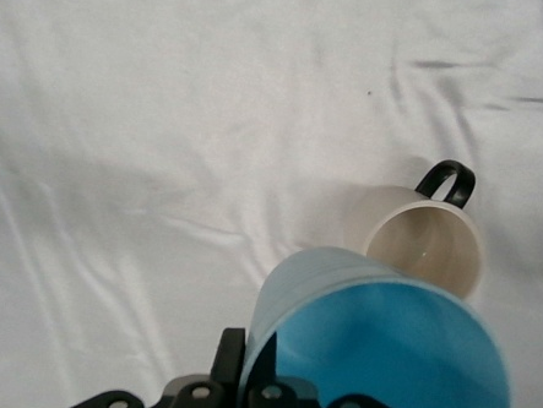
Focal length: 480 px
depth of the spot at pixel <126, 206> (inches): 16
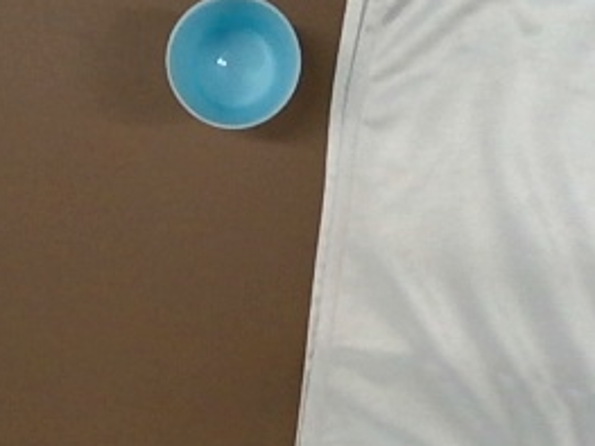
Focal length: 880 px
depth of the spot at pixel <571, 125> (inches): 24
